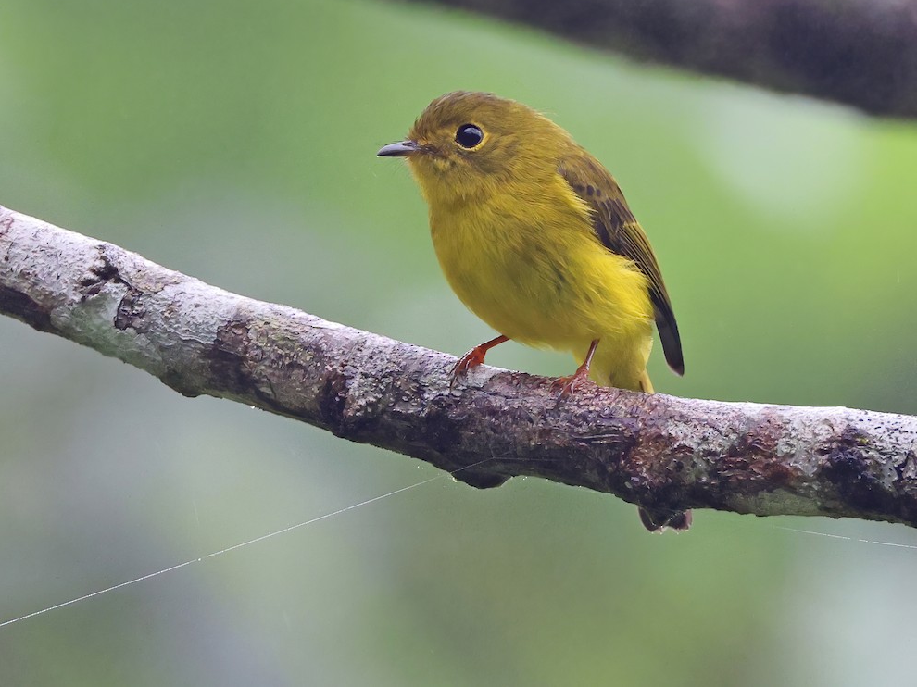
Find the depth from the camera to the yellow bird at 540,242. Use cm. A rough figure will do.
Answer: 29 centimeters
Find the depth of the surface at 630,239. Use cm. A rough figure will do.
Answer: 29 centimeters
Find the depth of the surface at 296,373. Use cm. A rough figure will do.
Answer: 26 centimeters
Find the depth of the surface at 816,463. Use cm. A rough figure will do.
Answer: 23 centimeters
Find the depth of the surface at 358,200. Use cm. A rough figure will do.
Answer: 28 centimeters
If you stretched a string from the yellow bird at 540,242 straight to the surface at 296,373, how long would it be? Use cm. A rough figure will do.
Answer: 6 centimeters
